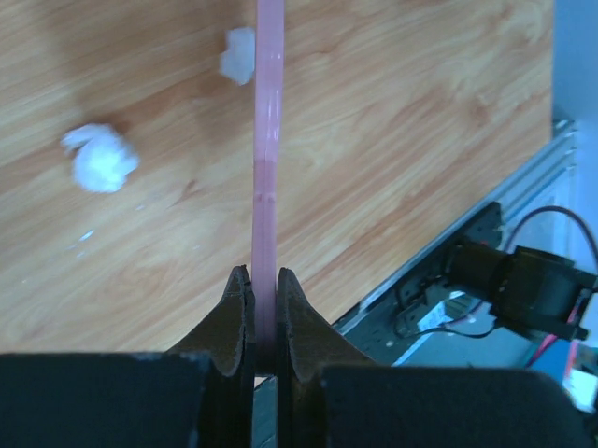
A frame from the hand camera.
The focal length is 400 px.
Work out how far the surface at (78, 91) is from the camera's viewpoint. (in centimeters)

22.8 cm

Which of the surface at (305, 130) and the surface at (66, 201) is the camera farther from?

the surface at (305, 130)

Give me the depth of the surface at (413, 245). (in centimeters)

47.0 cm

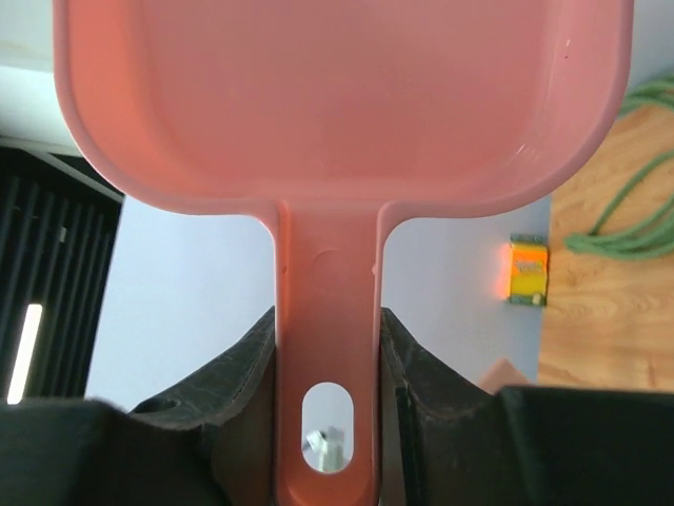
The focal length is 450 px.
Work out how far the surface at (534, 45) is from the camera's viewpoint. (in centimeters)

12.9 cm

Which of the surface at (56, 221) and the surface at (157, 193) is the camera farther from?

the surface at (56, 221)

Give me the depth of the surface at (82, 117). (in centimeters)

11.0 cm

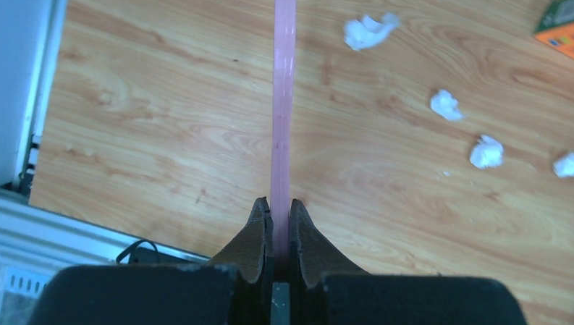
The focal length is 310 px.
Work out how far the surface at (567, 222) is from the camera's viewpoint. (in centimeters)

43.7 cm

Which of the surface at (496, 317) and the surface at (252, 111) is the camera farther from?

the surface at (252, 111)

Give me the depth of the surface at (497, 50). (in centimeters)

39.5 cm

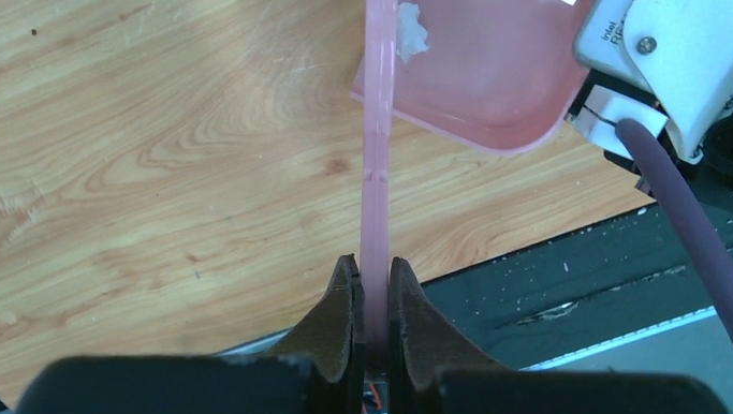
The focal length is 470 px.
Work out how far the surface at (112, 338) is from the camera's viewpoint. (in centimeters)

38.0 cm

Which of the surface at (184, 304) and the surface at (685, 18) is the camera farther from?

the surface at (184, 304)

Give me the depth of the surface at (250, 18). (in centimeters)

28.4 cm

